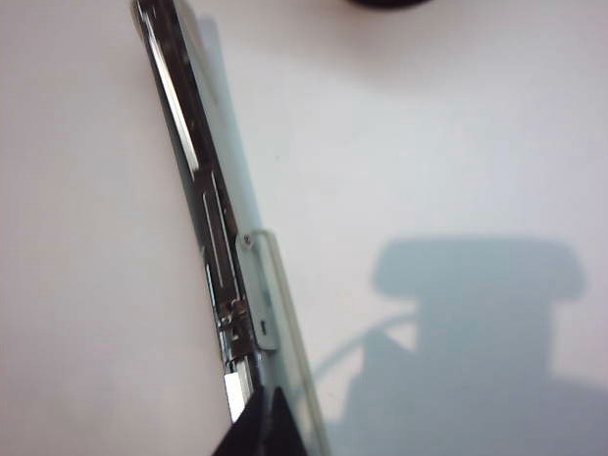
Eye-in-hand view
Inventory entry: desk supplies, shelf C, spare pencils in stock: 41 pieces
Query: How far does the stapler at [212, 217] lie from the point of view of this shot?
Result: 207 millimeters.
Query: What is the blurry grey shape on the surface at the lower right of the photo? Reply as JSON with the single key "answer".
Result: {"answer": "a shadow"}
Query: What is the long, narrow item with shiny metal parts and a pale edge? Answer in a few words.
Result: A stapler lying on its side
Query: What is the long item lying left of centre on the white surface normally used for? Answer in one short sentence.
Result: It is used to fasten sheets of paper together.
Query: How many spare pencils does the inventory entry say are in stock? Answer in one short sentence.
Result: The entry lists 41 pieces in stock.
